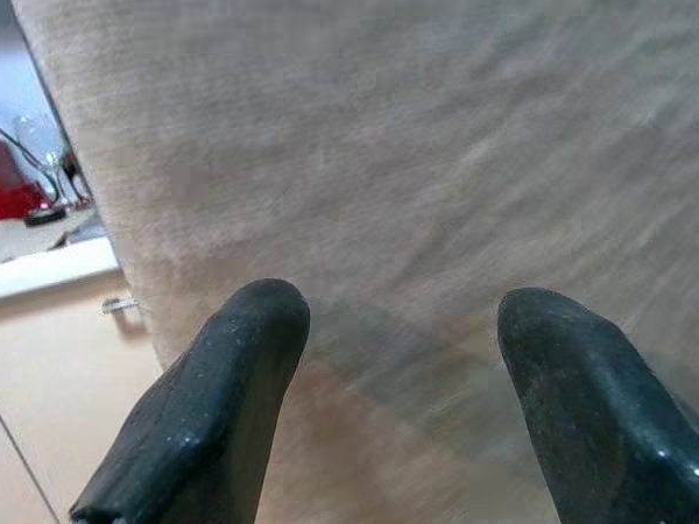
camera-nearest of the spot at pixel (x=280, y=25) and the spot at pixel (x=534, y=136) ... spot at pixel (x=280, y=25)
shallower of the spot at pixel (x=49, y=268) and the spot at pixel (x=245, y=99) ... spot at pixel (x=245, y=99)
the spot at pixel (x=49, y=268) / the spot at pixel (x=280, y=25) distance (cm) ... 65
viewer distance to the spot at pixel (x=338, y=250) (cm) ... 12
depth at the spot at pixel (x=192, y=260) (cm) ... 11
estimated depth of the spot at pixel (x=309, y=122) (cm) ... 11
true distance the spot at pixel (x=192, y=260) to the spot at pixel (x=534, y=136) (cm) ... 10
